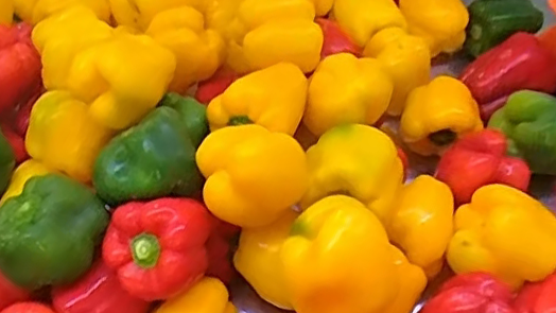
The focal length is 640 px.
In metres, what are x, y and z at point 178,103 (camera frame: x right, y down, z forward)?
(-0.098, -0.052, 0.631)

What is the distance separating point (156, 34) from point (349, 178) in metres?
0.263

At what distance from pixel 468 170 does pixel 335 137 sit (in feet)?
0.441

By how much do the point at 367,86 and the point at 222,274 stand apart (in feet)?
0.728

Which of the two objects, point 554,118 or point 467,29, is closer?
point 554,118

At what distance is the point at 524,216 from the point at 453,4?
1.025 ft

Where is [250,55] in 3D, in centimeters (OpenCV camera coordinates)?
(-2.8, -10.3, 65.8)

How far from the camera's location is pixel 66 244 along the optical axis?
495 millimetres

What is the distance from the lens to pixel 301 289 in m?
0.486

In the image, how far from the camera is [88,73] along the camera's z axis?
53.9cm

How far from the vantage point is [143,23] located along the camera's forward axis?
746 mm

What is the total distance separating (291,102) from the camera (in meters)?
0.610

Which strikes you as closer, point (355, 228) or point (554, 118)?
point (355, 228)

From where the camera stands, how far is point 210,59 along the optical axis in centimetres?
68.0

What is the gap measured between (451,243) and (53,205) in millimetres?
340

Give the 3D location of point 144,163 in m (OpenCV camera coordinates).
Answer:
(-0.108, 0.006, 0.514)

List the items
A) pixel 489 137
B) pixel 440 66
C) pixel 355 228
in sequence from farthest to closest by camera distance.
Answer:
pixel 440 66 → pixel 489 137 → pixel 355 228

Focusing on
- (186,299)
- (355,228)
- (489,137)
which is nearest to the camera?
(355,228)

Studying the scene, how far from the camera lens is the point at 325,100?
59.8 centimetres

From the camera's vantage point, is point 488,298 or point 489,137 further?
point 489,137

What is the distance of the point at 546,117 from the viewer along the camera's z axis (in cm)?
65.0

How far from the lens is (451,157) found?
2.093 feet

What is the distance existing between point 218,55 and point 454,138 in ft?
0.878
